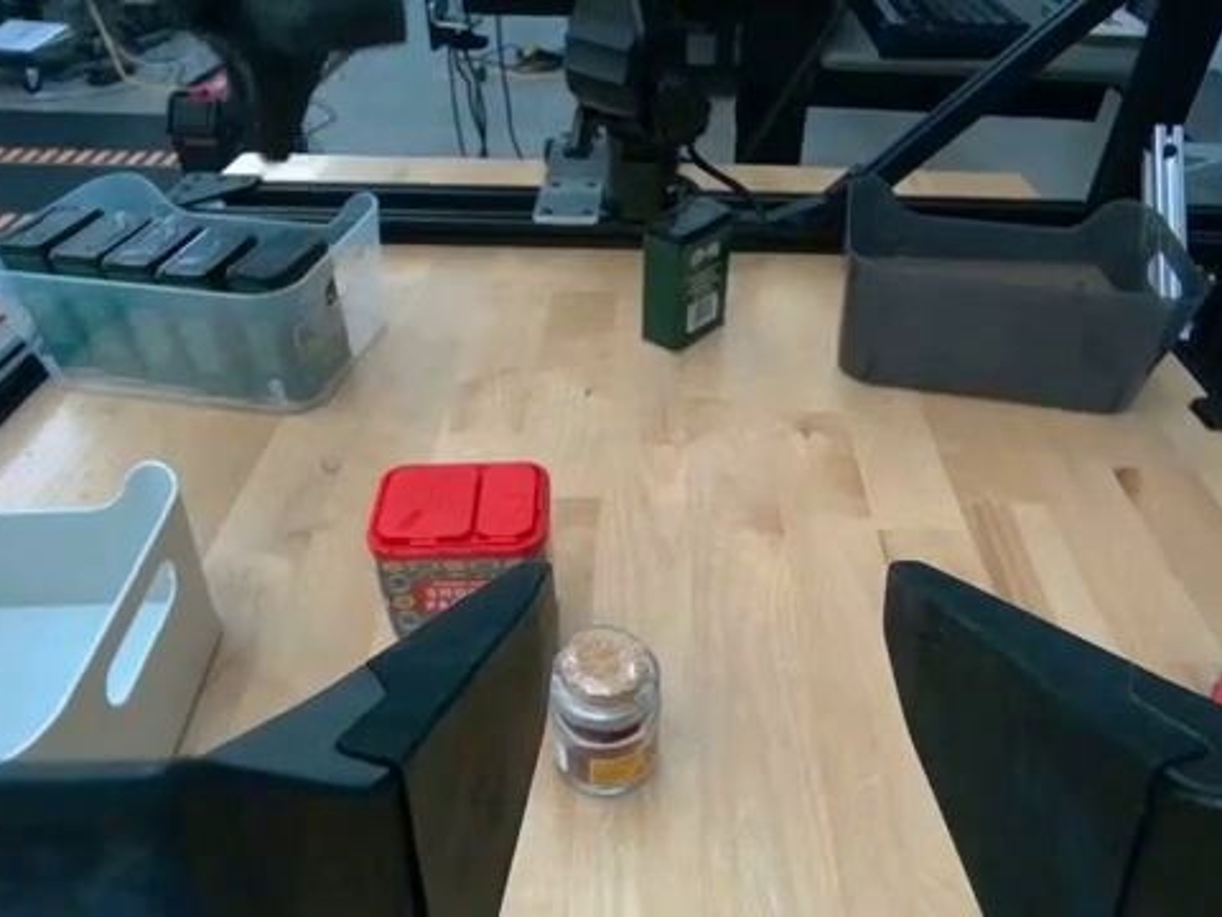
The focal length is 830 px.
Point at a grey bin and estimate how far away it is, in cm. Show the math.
Pixel: (1017, 314)
Opposite edges: (846, 283), (1193, 314)
Size in the image = √((1193 - 846)² + (314 - 283)²) = 348 px
True size ≈ 19.1 cm
Depth = focal length × true size / size in the image = 830 × 19.1 / 348 = 45.6 cm
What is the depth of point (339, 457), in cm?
45.0
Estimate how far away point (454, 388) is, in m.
0.502
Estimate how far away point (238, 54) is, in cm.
37.9
